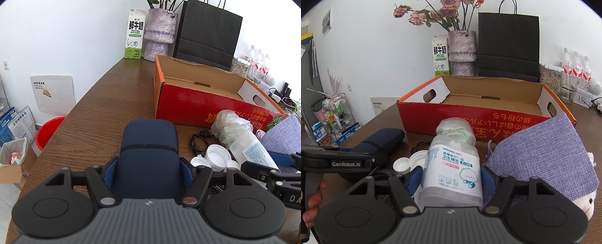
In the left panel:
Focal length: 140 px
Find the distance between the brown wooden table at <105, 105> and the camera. 26.2 cm.
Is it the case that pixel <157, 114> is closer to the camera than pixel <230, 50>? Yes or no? Yes.
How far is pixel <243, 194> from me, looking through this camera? 5.4 cm.
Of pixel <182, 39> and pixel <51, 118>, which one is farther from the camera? Pixel <51, 118>.
